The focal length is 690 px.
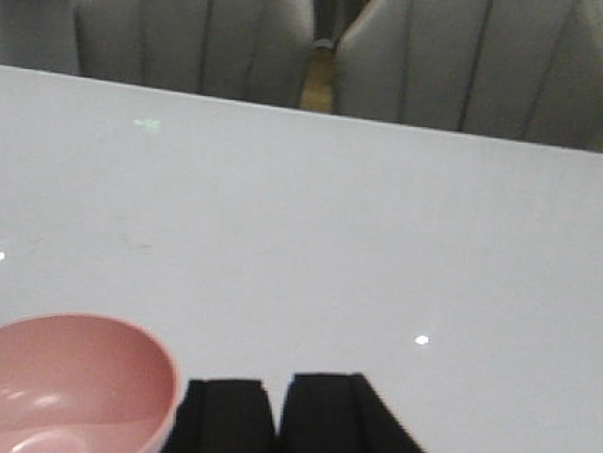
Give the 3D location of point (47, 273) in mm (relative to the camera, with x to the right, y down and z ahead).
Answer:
(-202, 37, 543)

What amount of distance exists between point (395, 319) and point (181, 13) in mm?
1057

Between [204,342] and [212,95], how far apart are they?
103.0 centimetres

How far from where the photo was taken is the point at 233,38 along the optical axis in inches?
54.82

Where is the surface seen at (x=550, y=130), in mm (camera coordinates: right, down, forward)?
(426, -164, 1233)

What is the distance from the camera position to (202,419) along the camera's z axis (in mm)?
100

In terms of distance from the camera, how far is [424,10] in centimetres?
127.7

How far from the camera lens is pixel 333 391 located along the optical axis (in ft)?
0.35

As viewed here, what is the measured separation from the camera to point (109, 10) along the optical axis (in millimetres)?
1352

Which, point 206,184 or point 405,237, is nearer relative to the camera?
point 405,237

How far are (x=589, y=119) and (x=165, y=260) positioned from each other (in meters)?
0.86

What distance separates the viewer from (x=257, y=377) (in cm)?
45.9

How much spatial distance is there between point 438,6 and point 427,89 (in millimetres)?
146

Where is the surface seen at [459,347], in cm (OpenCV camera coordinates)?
(11.4, 8.8, 50.8)

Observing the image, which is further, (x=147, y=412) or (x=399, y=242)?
(x=399, y=242)

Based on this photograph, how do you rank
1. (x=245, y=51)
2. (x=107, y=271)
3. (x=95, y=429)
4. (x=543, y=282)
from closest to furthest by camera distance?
1. (x=95, y=429)
2. (x=107, y=271)
3. (x=543, y=282)
4. (x=245, y=51)

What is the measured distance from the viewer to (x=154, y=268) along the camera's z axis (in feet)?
1.84

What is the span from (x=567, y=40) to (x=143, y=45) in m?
0.80

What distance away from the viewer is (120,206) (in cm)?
65.2

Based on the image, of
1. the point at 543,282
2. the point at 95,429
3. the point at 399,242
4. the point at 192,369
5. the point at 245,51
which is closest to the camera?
the point at 95,429

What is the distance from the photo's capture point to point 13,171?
69.6 centimetres

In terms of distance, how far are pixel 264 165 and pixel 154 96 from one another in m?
0.26

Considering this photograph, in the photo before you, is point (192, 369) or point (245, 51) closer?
point (192, 369)
